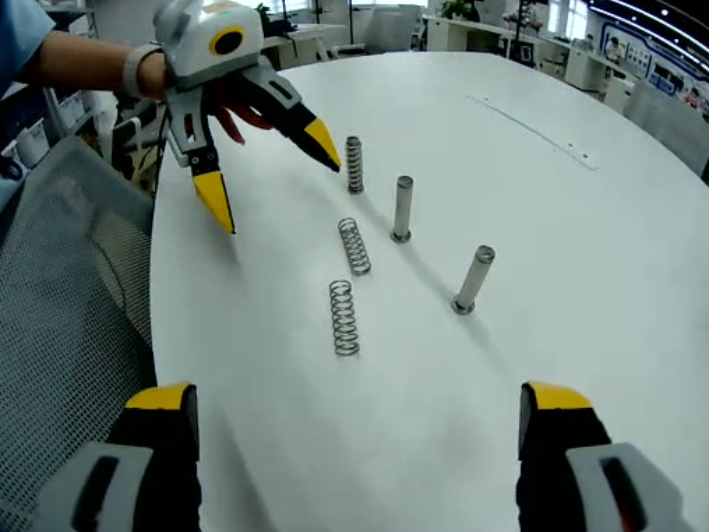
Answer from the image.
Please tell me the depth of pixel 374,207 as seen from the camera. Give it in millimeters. about 280 millimeters
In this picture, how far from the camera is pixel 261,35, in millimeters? about 169 millimeters
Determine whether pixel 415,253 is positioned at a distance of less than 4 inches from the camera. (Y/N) N
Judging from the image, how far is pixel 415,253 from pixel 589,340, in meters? about 0.168 meters
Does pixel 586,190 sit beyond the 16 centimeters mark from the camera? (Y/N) Y
